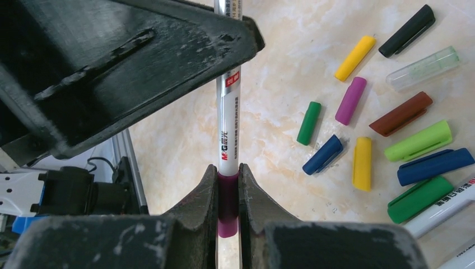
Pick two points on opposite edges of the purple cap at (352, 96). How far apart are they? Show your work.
Real span ≈ 4.1 cm
Edges: (340, 122), (361, 77)
Span in pixels = √((361 − 340)² + (122 − 77)²) = 50 px
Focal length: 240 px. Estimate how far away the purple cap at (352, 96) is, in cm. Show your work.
Distance = focal length × real span ÷ span in pixels = 240 × 4.1 ÷ 50 = 19.7 cm
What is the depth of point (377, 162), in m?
0.187
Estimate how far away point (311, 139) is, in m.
0.232
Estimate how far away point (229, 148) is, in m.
0.111
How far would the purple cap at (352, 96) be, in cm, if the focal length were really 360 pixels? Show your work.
Distance = focal length × real span ÷ span in pixels = 360 × 4.1 ÷ 50 = 29.5 cm
